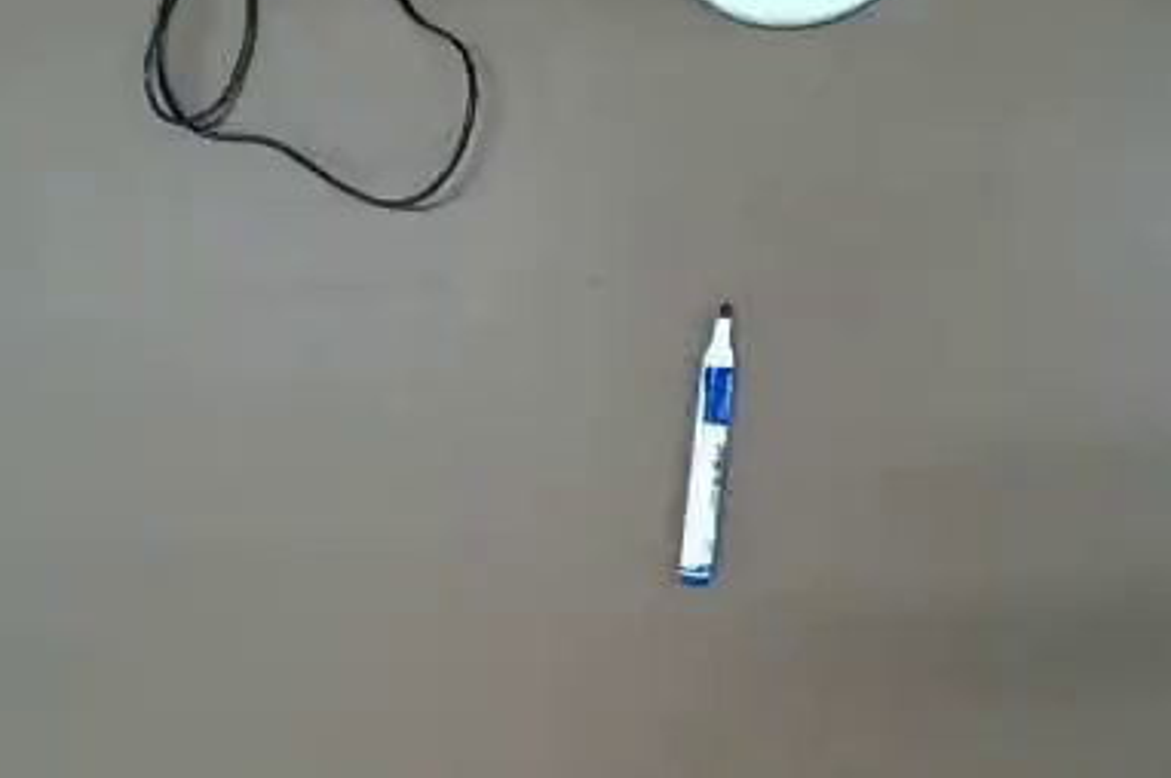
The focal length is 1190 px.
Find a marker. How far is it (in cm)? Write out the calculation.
Location: (718, 359)
Endpoints: (695, 584), (725, 304)
Apparent span = √((725 - 695)² + (584 - 304)²) = 282 px
True span ≈ 13.8 cm
Distance = focal length · true span / apparent span = 1190 · 13.8 / 282 = 58.2 cm
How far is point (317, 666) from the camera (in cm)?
60.9
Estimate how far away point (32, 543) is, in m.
0.611
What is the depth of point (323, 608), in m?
0.607
